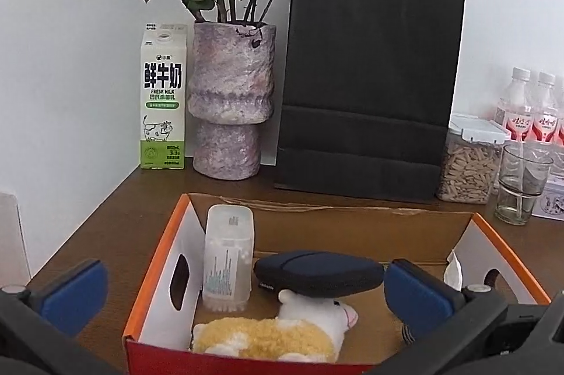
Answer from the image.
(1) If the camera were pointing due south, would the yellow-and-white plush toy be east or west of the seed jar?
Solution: East.
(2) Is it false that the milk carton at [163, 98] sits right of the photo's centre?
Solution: Yes.
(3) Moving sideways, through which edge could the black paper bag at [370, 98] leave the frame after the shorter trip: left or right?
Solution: Right.
